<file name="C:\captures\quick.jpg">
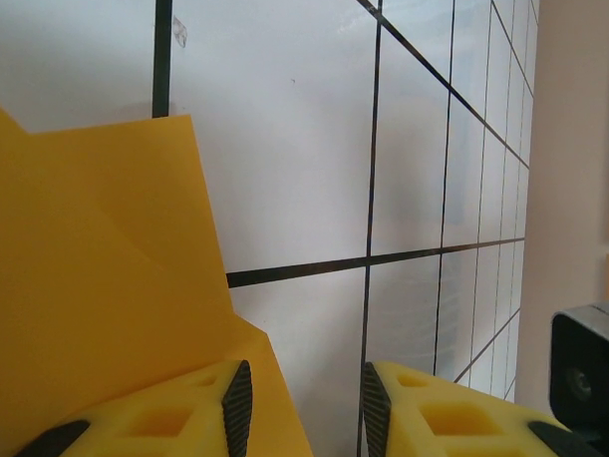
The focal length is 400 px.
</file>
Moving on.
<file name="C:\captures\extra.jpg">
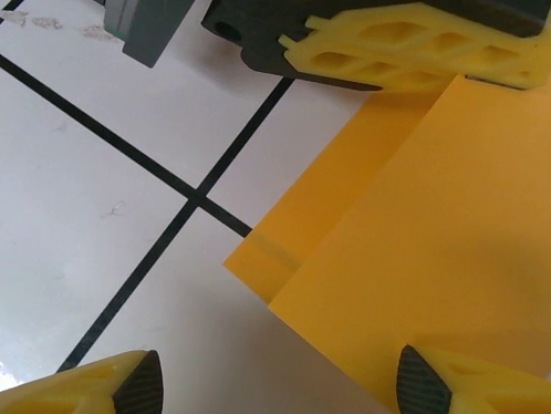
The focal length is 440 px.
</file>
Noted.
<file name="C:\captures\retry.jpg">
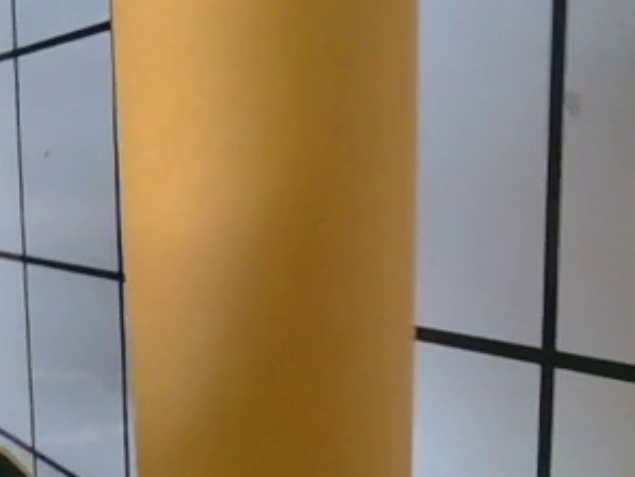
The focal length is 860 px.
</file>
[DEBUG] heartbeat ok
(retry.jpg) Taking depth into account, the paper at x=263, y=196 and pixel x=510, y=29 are 17 cm apart.
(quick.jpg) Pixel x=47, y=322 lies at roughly 7 cm from the camera.
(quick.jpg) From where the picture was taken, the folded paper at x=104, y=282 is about 7 cm away.
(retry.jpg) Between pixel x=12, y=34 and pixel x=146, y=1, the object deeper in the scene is pixel x=12, y=34.
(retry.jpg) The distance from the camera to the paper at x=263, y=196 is 4 cm.
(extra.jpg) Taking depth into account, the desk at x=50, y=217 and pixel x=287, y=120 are 8 cm apart.
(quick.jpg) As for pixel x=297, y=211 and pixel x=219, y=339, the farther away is pixel x=297, y=211.
